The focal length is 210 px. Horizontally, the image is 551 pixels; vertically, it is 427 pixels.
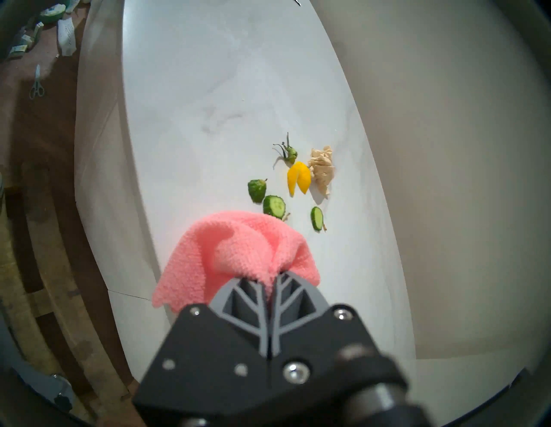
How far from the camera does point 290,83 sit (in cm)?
31.5

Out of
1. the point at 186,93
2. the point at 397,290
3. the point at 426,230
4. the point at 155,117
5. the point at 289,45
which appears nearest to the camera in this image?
the point at 155,117

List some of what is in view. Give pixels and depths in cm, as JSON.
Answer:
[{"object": "yellow peel", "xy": [301, 179], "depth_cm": 25.5}, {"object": "cloth", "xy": [238, 250], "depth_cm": 10.7}]

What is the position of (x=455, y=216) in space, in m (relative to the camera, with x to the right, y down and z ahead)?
(0.764, 0.024, 0.771)

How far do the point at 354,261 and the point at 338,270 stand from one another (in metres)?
0.079

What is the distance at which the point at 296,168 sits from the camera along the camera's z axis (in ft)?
0.827

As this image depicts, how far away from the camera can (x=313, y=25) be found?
0.595m

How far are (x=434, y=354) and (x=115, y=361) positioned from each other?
147.2 cm

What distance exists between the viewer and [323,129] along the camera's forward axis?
1.271 feet

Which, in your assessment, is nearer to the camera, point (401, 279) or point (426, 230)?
point (401, 279)

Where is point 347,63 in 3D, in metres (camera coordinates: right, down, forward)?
(0.340, -0.667, 0.866)

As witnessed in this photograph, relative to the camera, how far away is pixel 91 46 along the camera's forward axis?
0.129 m

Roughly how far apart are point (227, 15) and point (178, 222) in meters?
0.265

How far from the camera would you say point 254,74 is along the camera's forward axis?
23.7 centimetres

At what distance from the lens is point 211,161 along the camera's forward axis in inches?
6.24

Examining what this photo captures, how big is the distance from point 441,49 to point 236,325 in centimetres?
112.3

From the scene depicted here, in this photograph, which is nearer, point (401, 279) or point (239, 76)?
point (239, 76)

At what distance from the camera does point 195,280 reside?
113 millimetres
